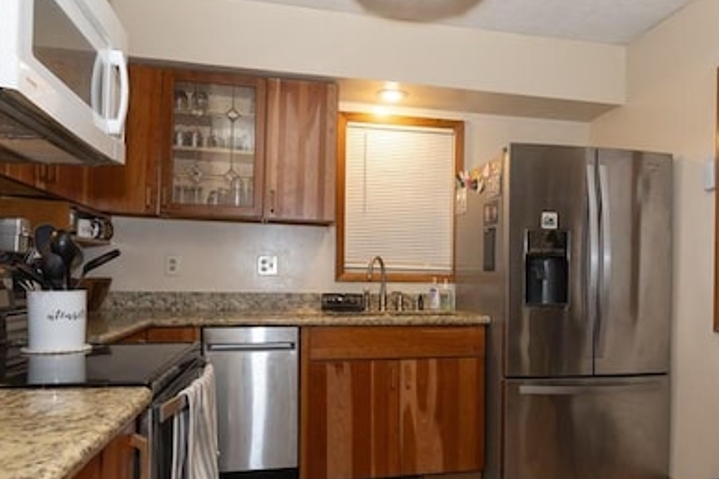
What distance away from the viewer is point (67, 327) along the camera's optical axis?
4.58 ft

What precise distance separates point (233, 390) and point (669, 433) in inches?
90.0

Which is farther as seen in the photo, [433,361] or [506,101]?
[506,101]

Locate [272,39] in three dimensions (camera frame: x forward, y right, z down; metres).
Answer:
(3.00, -0.45, -1.04)

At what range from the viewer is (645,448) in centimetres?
260

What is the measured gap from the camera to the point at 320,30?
9.96 feet

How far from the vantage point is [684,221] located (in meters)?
2.72

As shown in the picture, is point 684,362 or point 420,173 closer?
point 684,362

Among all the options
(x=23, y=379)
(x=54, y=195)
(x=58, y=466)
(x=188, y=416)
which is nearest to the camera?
(x=58, y=466)

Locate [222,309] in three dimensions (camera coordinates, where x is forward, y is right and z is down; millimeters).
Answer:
(3155, -796, 420)

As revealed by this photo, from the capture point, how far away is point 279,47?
9.83 feet

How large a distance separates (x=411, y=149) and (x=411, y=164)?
10cm

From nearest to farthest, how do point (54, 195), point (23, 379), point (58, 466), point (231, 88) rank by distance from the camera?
point (58, 466) < point (23, 379) < point (54, 195) < point (231, 88)

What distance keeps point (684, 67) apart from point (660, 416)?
1.85 metres

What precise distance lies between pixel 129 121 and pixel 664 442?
3262mm

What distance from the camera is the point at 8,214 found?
2.27m

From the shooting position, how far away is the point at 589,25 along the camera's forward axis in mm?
3102

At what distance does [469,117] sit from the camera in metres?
3.58

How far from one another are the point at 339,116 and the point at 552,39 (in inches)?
53.6

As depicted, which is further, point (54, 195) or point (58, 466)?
point (54, 195)

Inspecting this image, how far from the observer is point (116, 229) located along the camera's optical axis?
3.16 meters

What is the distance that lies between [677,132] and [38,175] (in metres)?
3.04

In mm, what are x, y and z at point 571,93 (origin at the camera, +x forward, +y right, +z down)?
(3278, 1295, -872)
